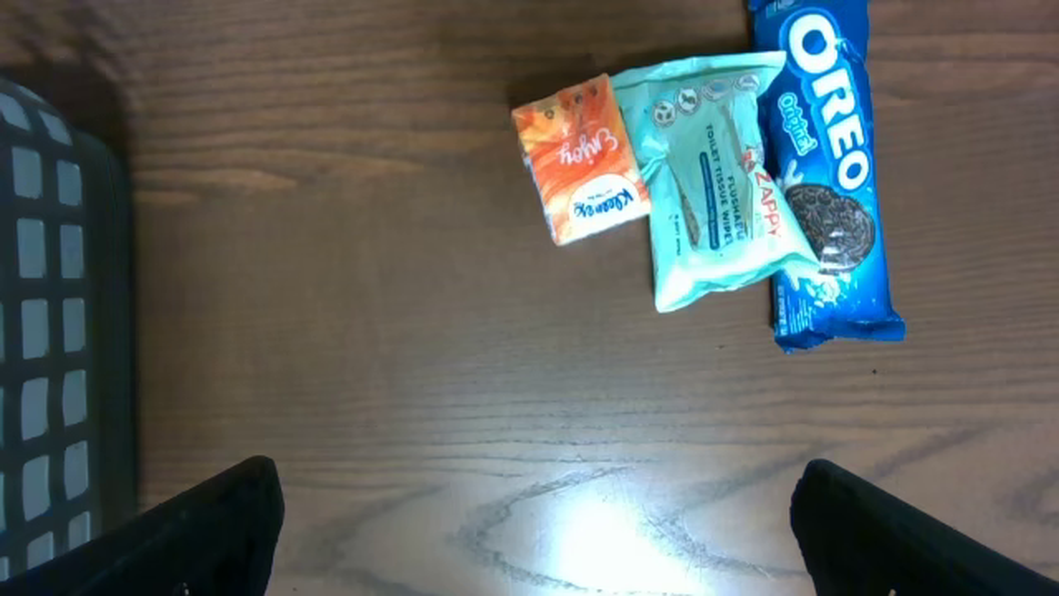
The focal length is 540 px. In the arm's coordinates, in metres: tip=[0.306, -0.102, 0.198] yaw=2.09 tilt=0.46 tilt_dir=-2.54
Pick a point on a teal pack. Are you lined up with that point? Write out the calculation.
Teal pack: pixel (725, 232)
Spot straight below the gripper: (546, 360)
Offset right in the image ≈ 0.087 m
Offset up in the image ≈ 0.067 m
Image right, in the arm's axes = (cos(yaw), sin(yaw)) = (cos(2.09), sin(2.09)) = (-0.496, 0.868)
Image up, in the arm's axes = (-sin(yaw), cos(yaw)) = (-0.868, -0.496)
Move = offset right · image right + offset up · image up = 0.087 · (-0.496, 0.868) + 0.067 · (-0.868, -0.496) = (-0.101, 0.042) m
Goal = tip + move = (0.306, -0.102) + (-0.101, 0.042) = (0.205, -0.060) m
Distance to move = √((-0.101)² + 0.042²) = 0.109 m
Lined up (within 0.02 m)? 0.109 ≥ 0.02, so no
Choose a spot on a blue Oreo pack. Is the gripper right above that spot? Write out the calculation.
Blue Oreo pack: pixel (833, 300)
Spot straight below the gripper: (546, 360)
Offset right in the image ≈ 0.143 m
Offset up in the image ≈ 0.035 m
Image right, in the arm's axes = (cos(yaw), sin(yaw)) = (cos(2.09), sin(2.09)) = (-0.496, 0.868)
Image up, in the arm's axes = (-sin(yaw), cos(yaw)) = (-0.868, -0.496)
Move = offset right · image right + offset up · image up = 0.143 · (-0.496, 0.868) + 0.035 · (-0.868, -0.496) = (-0.101, 0.107) m
Goal = tip + move = (0.306, -0.102) + (-0.101, 0.107) = (0.205, 0.005) m
Distance to move = √((-0.101)² + 0.107²) = 0.147 m
Lined up (within 0.02 m)? 0.147 ≥ 0.02, so no
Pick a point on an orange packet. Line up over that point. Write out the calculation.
Orange packet: pixel (579, 156)
Spot straight below the gripper: (546, 360)
Offset right in the image ≈ 0.017 m
Offset up in the image ≈ 0.106 m
Image right, in the arm's axes = (cos(yaw), sin(yaw)) = (cos(2.09), sin(2.09)) = (-0.496, 0.868)
Image up, in the arm's axes = (-sin(yaw), cos(yaw)) = (-0.868, -0.496)
Move = offset right · image right + offset up · image up = 0.017 · (-0.496, 0.868) + 0.106 · (-0.868, -0.496) = (-0.100, -0.038) m
Goal = tip + move = (0.306, -0.102) + (-0.100, -0.038) = (0.206, -0.140) m
Distance to move = √((-0.100)² + (-0.038)²) = 0.107 m
Lined up to begin with (within 0.02 m)? 0.107 ≥ 0.02, so no
